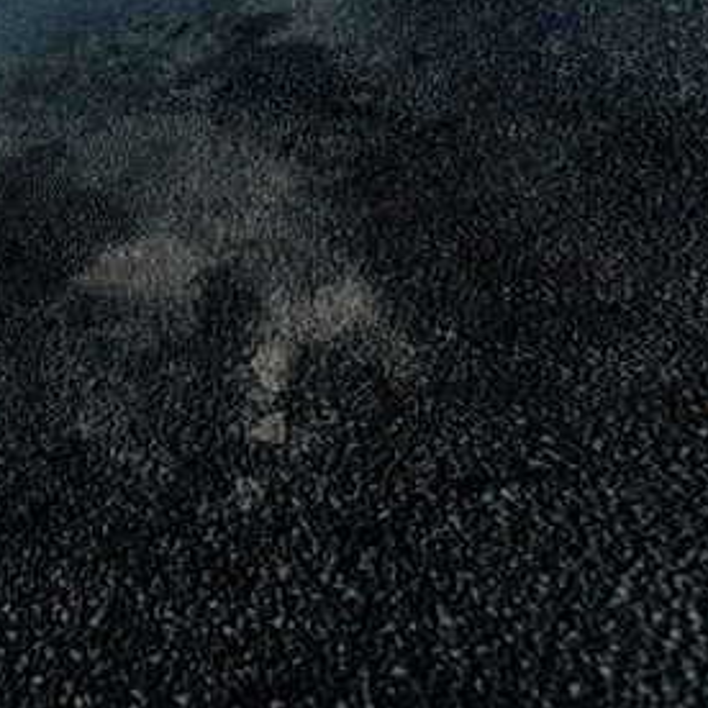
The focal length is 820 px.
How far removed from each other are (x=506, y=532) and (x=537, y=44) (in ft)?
3.61

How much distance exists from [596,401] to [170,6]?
1669mm

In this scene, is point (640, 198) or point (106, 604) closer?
point (106, 604)

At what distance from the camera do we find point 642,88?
153 cm

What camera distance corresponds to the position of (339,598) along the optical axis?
0.92 metres

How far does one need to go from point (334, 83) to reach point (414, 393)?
863 mm

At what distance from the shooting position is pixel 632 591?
913mm

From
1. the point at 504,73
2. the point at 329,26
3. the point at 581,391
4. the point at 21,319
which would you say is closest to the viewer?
the point at 581,391

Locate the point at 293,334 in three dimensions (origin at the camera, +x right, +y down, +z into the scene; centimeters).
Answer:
(-9, -3, 120)

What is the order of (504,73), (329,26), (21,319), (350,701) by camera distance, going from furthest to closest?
(329,26) > (504,73) > (21,319) > (350,701)

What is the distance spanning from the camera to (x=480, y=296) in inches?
47.9

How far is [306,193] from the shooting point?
1.44 m

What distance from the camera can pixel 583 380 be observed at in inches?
43.2

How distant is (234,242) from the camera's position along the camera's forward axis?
4.49ft

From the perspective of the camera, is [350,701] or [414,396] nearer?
[350,701]

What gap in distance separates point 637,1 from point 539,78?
335 mm

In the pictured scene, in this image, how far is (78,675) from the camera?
882 millimetres

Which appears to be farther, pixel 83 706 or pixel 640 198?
pixel 640 198

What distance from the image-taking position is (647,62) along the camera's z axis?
1587 millimetres

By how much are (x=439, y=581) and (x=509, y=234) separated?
0.57 metres

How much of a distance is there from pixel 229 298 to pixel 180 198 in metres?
0.32

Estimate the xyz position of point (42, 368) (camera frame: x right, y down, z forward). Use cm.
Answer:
(-48, 2, 121)

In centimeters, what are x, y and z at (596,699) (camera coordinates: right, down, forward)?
(20, 30, 85)
